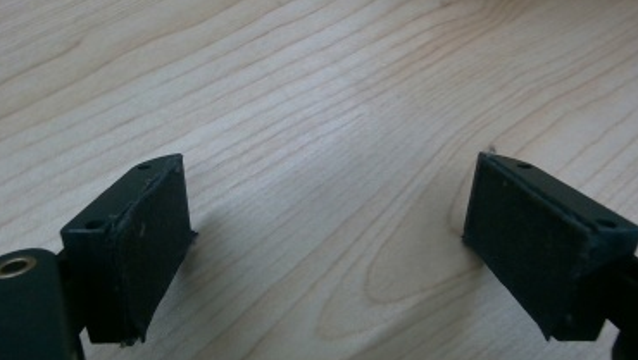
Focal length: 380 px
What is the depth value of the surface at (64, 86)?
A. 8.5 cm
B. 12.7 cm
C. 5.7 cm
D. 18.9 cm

B

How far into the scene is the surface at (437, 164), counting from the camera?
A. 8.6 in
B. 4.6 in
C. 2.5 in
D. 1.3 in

B

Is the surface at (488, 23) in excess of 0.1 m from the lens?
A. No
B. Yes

B

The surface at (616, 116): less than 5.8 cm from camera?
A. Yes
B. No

B

